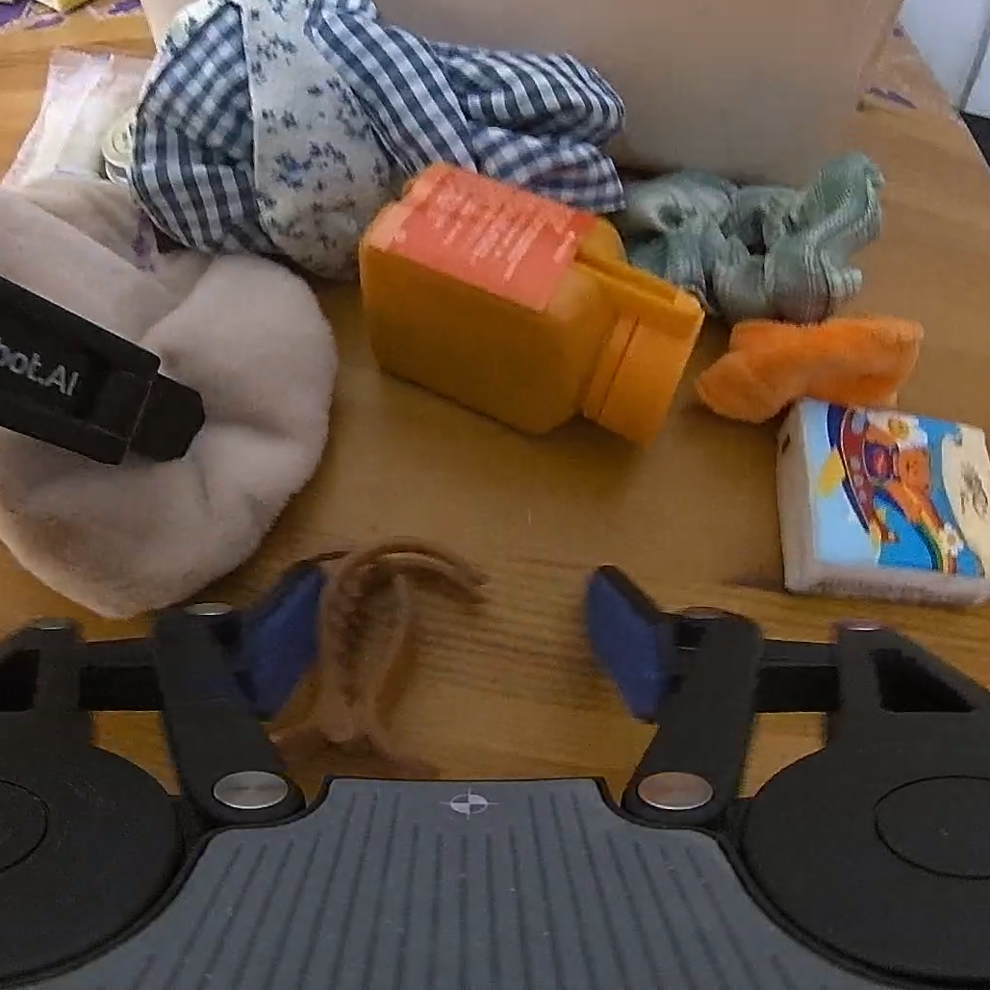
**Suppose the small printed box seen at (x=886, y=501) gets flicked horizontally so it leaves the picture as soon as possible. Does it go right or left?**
right

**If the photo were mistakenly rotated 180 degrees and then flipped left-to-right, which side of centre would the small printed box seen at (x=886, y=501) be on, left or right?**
right

